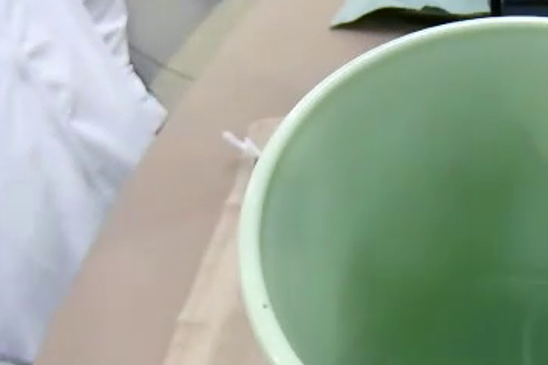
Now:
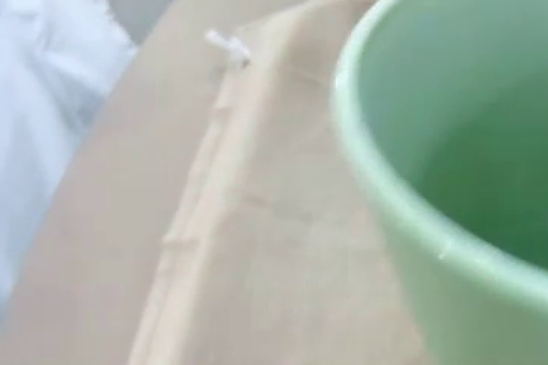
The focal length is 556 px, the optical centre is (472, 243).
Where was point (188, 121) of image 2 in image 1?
[203, 210]
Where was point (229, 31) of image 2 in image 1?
[243, 130]
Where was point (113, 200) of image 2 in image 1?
[137, 274]
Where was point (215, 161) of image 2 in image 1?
[225, 253]
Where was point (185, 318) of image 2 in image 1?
out of view
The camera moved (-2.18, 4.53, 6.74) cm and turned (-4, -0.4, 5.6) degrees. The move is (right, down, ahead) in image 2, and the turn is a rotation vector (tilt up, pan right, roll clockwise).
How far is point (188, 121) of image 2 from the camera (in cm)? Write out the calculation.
In image 1: (203, 210)
Lens distortion: too large to triangulate
Depth by eye ≈ 31.2 cm
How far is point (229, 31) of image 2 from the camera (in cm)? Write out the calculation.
In image 1: (243, 130)
Lens distortion: too large to triangulate
Depth by eye ≈ 37.0 cm
